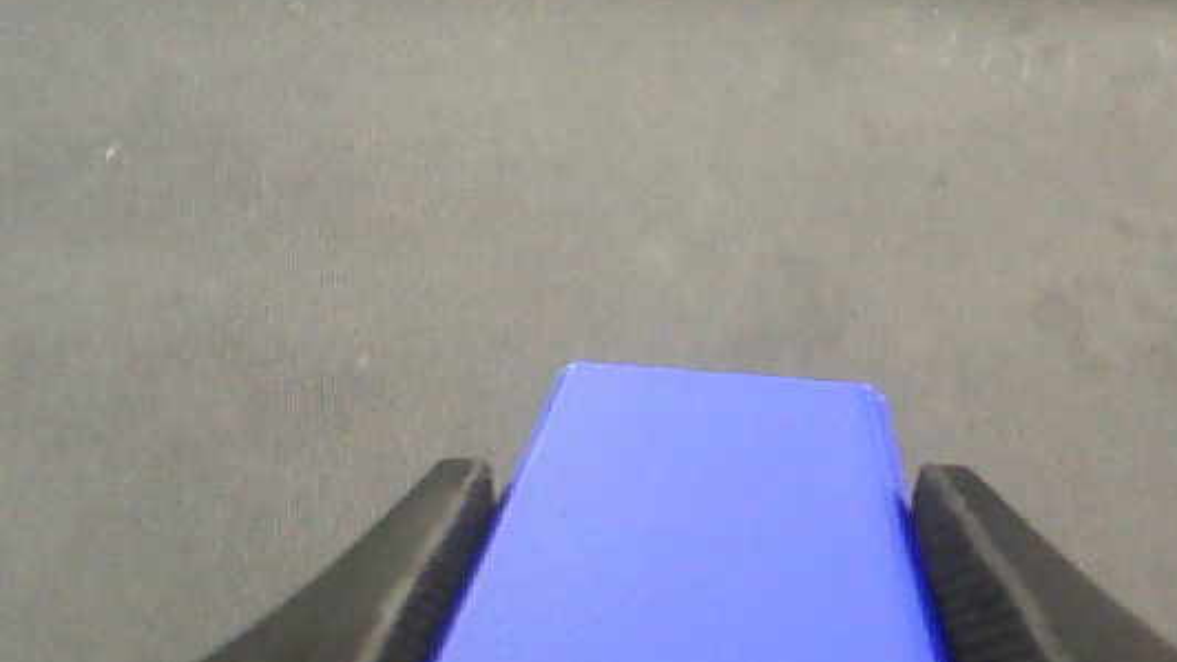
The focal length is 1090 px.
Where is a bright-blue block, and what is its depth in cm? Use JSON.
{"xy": [691, 647], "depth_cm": 9.1}
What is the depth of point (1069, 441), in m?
0.411
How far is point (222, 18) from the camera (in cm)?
57.2
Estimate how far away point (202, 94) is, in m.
0.534
